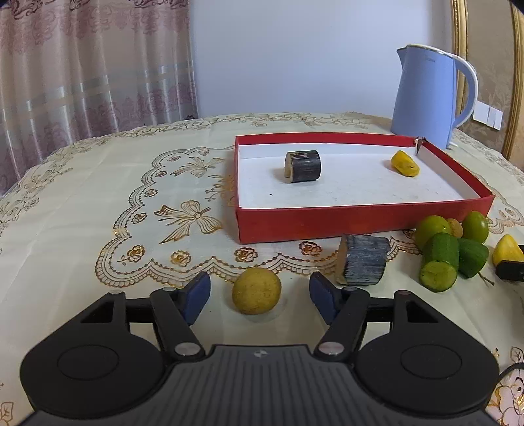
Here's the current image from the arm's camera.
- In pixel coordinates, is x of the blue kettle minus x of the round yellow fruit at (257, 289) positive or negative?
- positive
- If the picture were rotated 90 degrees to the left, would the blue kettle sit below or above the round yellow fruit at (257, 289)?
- above
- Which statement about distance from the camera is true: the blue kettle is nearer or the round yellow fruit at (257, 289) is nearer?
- the round yellow fruit is nearer
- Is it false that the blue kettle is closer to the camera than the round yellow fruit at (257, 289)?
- yes
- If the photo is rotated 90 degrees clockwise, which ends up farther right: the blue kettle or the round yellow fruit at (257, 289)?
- the blue kettle
